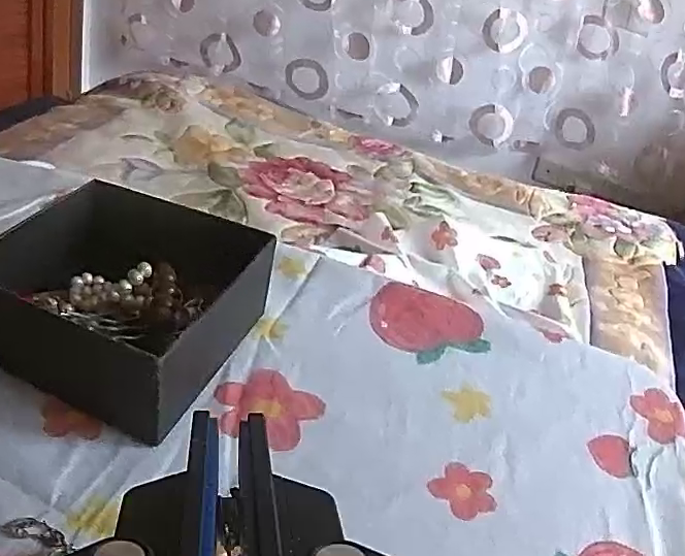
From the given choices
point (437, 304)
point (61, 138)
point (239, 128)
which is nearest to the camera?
point (437, 304)

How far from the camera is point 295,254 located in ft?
1.49

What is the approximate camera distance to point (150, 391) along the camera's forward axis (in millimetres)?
262

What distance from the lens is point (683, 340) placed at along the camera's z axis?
39.03 inches

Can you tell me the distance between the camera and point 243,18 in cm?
206.8

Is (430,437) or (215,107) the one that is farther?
(215,107)

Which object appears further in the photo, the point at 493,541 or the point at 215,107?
the point at 215,107

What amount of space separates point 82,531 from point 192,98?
1.27m

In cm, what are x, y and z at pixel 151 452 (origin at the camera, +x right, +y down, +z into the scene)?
(-8.7, 8.2, 27.8)

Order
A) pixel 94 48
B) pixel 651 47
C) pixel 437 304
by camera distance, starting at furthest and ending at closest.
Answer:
pixel 94 48, pixel 651 47, pixel 437 304

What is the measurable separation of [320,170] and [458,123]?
3.192ft

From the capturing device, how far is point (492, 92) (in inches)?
79.15

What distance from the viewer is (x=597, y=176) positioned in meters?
2.02

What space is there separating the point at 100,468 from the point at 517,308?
2.577 feet

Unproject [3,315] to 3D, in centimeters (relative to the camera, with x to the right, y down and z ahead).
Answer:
(-16.1, 1.8, 27.3)

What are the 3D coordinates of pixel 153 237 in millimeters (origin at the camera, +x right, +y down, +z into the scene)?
(-114, -24, 372)

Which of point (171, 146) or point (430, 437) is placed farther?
point (171, 146)

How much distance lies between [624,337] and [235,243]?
31.36 inches

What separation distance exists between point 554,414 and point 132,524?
0.32 meters

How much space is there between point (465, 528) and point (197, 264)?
0.21m

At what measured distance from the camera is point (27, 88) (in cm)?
128.4

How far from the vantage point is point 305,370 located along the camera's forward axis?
35.1 cm

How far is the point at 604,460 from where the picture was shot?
332 millimetres
